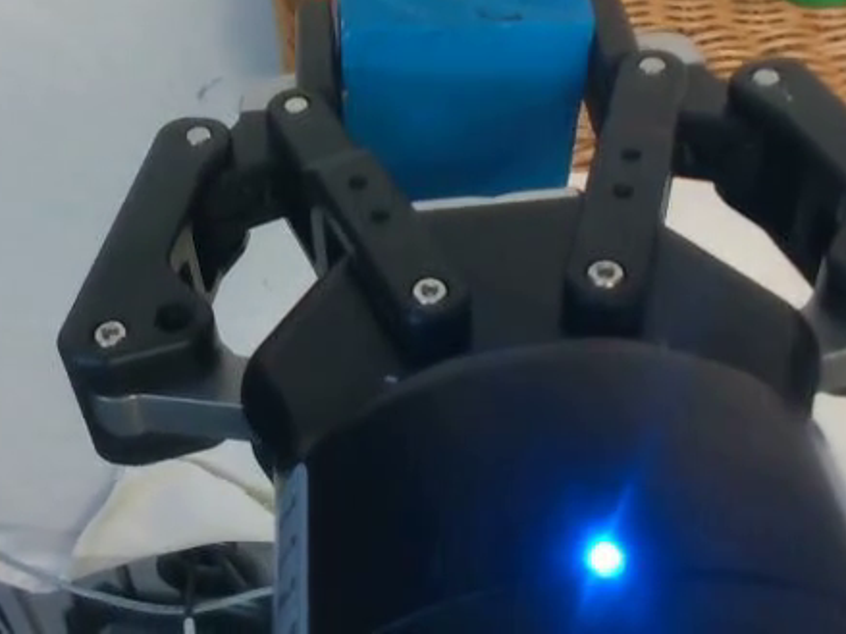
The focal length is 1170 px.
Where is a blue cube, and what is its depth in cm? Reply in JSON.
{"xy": [463, 35], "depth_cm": 19.1}
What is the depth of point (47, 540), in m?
0.783
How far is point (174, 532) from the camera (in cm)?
74.2
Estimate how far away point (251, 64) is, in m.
0.517
